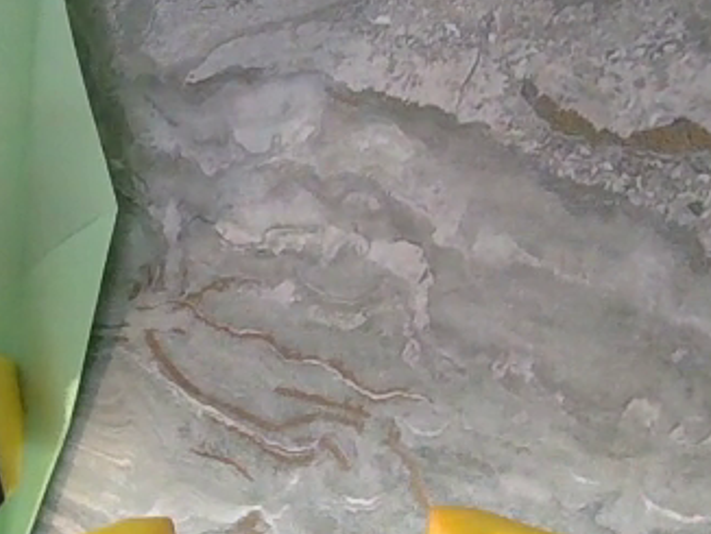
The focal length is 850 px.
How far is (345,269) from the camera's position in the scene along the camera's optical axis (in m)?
0.172

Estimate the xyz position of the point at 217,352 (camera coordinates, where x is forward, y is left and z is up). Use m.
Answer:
(0.190, 0.031, -0.019)

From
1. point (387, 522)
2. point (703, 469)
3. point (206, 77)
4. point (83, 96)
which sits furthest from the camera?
point (83, 96)

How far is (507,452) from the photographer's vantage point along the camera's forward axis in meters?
0.155

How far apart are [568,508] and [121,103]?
0.448ft

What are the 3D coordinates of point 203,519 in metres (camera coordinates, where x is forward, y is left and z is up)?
(0.192, 0.034, -0.057)

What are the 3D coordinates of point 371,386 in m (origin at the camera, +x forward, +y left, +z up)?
(0.169, -0.003, -0.023)

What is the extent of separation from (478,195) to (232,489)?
0.085 meters

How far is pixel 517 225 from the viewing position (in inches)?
6.03

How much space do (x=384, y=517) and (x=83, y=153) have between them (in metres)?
0.116

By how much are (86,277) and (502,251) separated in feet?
0.359

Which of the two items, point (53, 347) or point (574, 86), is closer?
point (574, 86)

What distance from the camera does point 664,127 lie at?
0.140 m

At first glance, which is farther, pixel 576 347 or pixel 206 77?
pixel 206 77

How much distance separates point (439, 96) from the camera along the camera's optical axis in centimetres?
16.1

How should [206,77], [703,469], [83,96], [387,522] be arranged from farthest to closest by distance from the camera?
[83,96] > [206,77] > [387,522] > [703,469]

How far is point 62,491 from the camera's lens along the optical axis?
21.7 centimetres

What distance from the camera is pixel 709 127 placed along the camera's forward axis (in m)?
0.137

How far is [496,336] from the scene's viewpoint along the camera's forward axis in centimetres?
15.5

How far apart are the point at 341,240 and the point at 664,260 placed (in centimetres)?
6.1

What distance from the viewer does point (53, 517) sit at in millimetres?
219

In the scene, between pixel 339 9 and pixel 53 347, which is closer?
pixel 339 9
